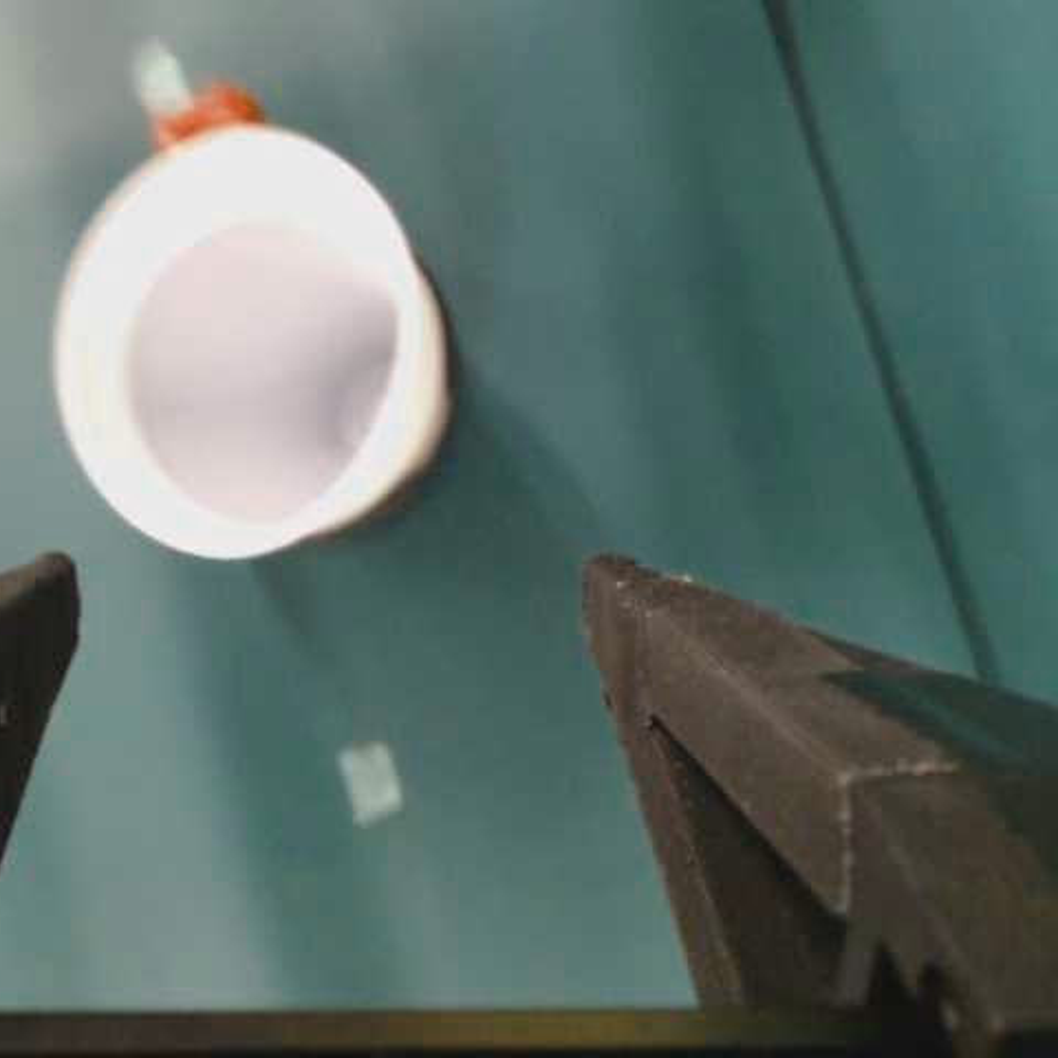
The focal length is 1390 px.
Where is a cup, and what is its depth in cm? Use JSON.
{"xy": [247, 340], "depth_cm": 31.1}
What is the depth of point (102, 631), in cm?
35.8
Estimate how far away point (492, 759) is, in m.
0.349
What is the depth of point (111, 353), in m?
0.289
